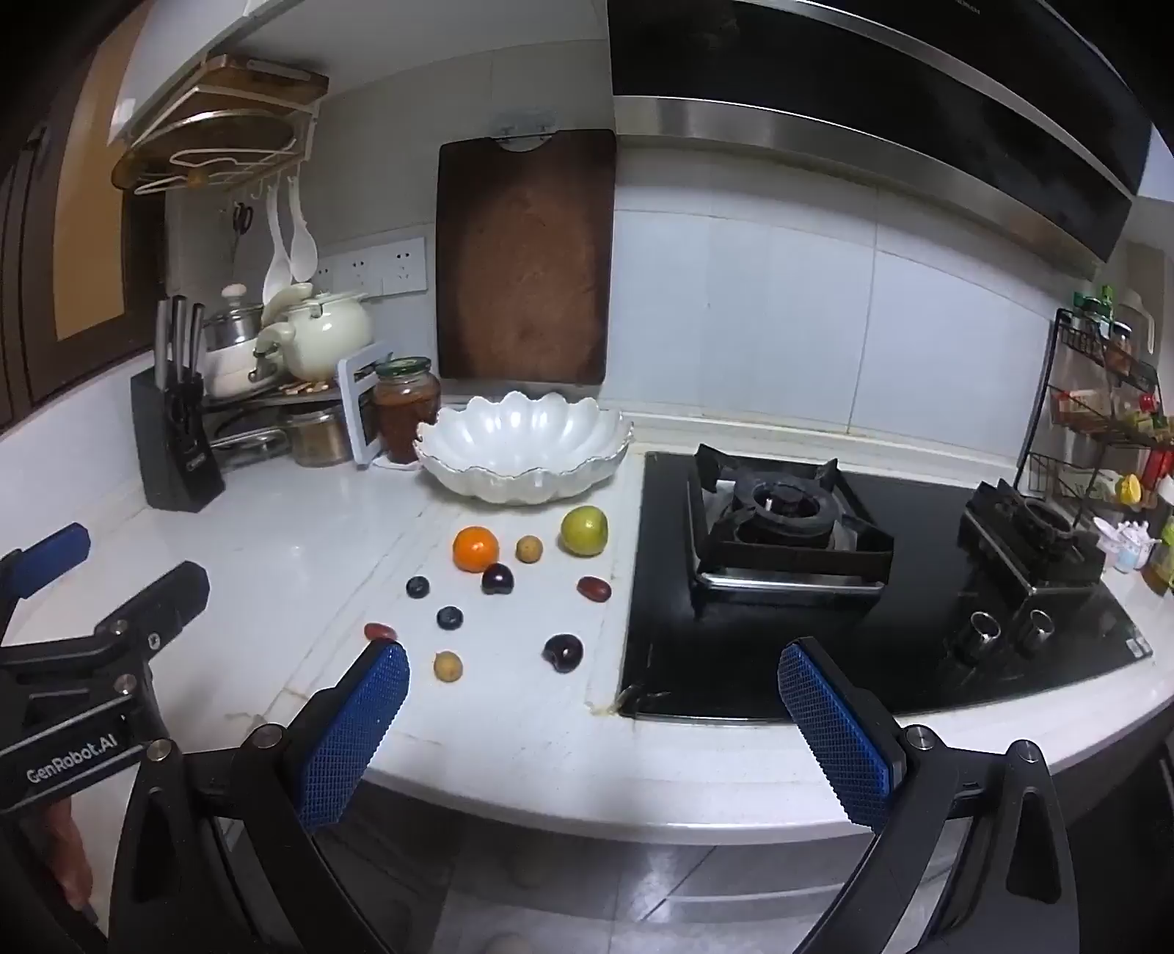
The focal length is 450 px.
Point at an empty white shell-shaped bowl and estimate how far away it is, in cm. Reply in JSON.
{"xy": [525, 448], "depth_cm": 66.4}
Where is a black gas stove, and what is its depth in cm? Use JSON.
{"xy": [793, 529], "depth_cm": 41.9}
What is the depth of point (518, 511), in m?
0.526
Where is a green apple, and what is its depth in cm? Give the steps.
Pixel: (584, 530)
Endpoints: (583, 505), (583, 558)
Apparent size = 558 - 505 = 53 px
Real size: about 5.1 cm
Distance = focal length * real size / apparent size = 450 * 5.1 / 53 = 43.3 cm
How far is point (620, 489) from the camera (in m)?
0.579
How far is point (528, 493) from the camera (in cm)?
49.2
